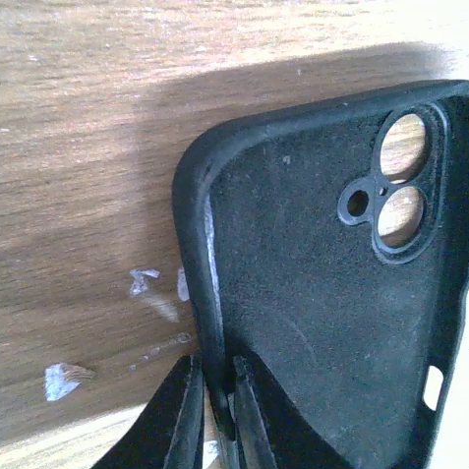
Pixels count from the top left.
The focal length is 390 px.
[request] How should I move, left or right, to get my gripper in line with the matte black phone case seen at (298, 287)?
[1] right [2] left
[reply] [1]
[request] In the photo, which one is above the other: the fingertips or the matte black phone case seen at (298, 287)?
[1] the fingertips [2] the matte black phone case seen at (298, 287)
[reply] [2]
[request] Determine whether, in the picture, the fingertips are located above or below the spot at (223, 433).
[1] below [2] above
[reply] [2]
